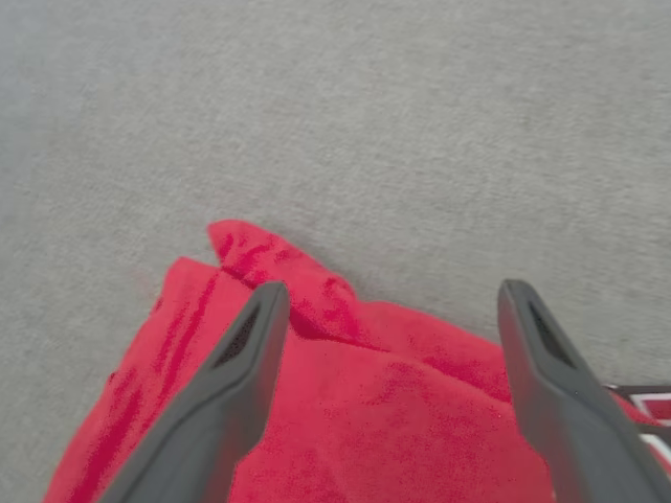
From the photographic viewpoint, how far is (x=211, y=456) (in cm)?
7.4

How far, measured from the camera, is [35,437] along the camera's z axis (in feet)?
0.787

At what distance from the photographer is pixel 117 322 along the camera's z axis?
24.5 cm

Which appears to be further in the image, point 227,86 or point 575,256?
point 227,86

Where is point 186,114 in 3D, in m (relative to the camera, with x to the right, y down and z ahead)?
(-0.079, -0.074, 0.283)

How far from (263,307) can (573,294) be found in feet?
0.468

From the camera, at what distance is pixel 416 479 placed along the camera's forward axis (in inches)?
6.04

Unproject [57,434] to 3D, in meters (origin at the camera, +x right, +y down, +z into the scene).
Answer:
(-0.117, 0.077, 0.237)

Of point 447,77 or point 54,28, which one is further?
point 54,28

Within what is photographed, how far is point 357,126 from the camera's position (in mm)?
252

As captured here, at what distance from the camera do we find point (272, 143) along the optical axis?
260mm

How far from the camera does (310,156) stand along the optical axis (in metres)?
0.251

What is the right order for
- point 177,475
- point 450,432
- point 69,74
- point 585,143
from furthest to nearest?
point 69,74
point 585,143
point 450,432
point 177,475

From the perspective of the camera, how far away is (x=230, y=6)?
316 millimetres

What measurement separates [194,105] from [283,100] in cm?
5.1

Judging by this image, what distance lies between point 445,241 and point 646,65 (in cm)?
13.3

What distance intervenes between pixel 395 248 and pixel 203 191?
101mm
